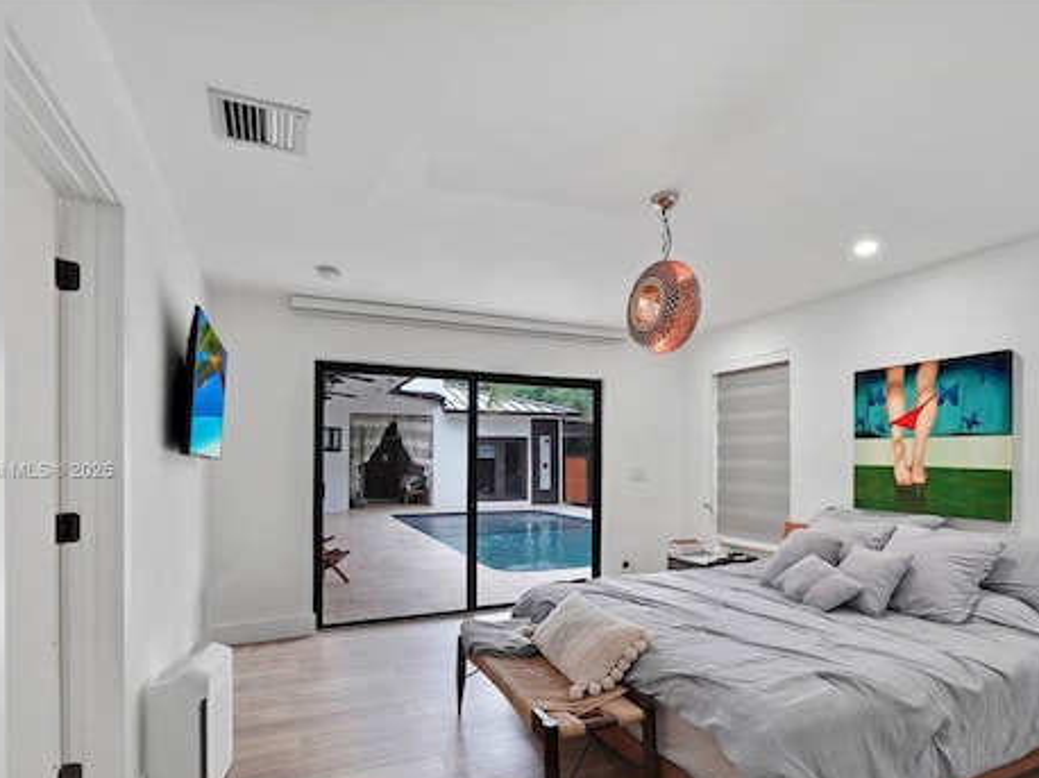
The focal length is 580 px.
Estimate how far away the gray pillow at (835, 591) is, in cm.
302.9
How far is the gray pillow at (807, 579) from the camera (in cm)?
324.8
